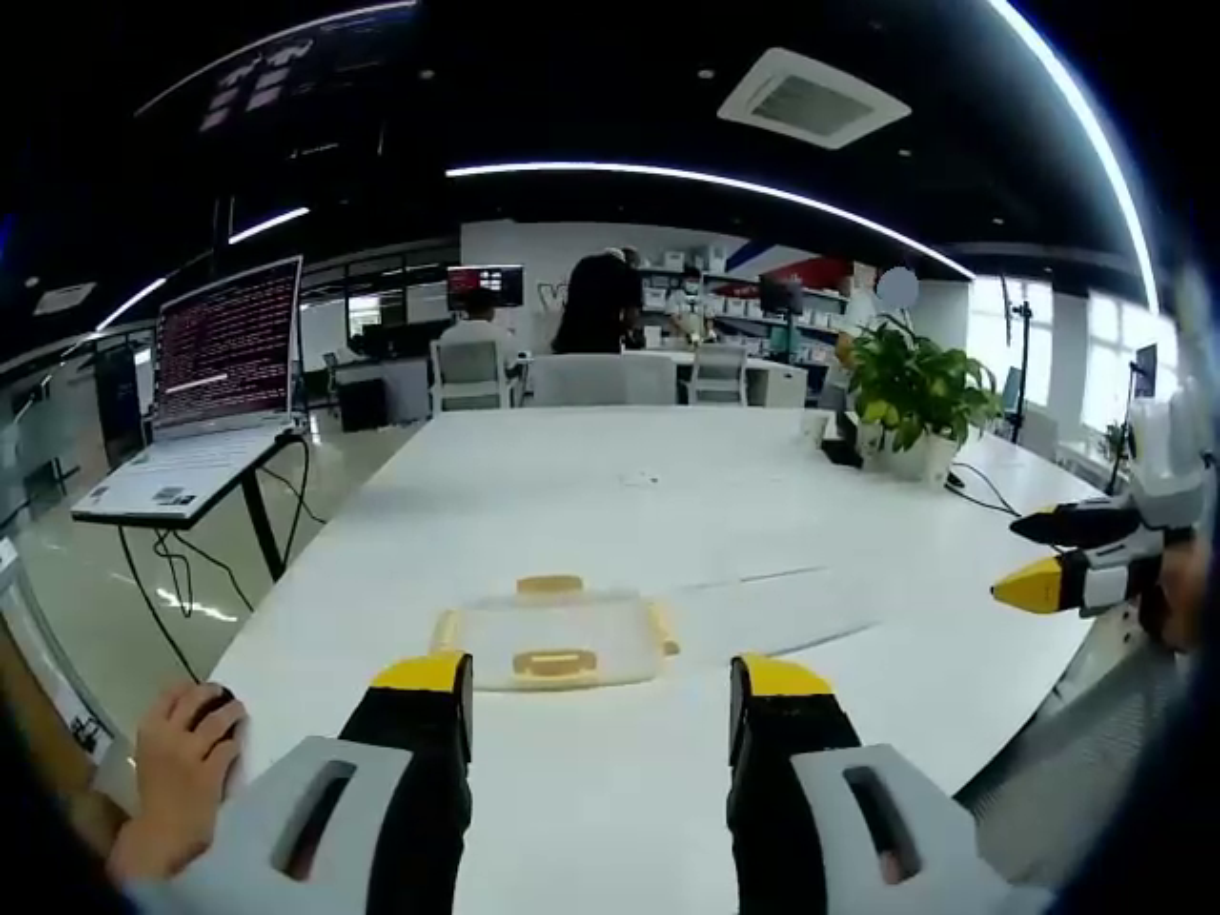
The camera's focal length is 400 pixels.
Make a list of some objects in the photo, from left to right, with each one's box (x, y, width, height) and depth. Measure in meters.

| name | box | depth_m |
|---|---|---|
| office chair | [431, 339, 89, 75] | 2.413 |
| clear plastic container lid | [433, 589, 232, 101] | 0.323 |
| computer monitor | [448, 265, 76, 46] | 3.093 |
| office chair | [530, 353, 99, 53] | 1.245 |
| office chair | [686, 343, 61, 63] | 3.178 |
| computer monitor | [759, 276, 45, 40] | 3.901 |
| green potted plant | [850, 315, 151, 169] | 0.587 |

